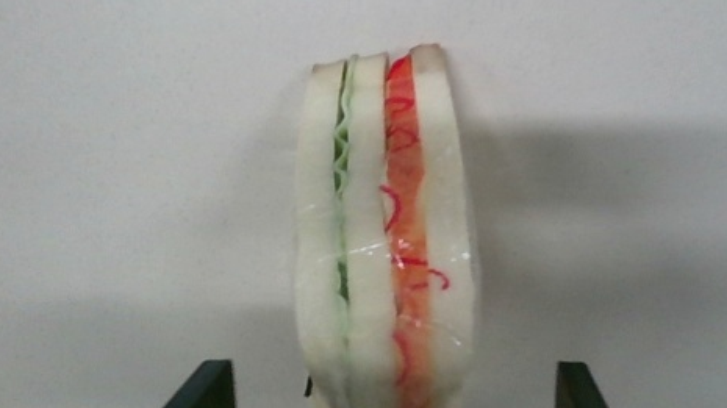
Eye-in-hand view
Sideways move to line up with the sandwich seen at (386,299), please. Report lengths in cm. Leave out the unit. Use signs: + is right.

-0.2

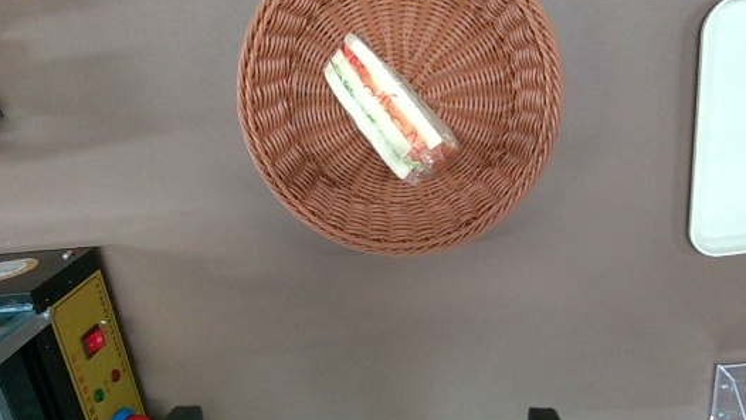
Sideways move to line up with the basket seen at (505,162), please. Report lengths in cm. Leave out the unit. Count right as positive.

10.7

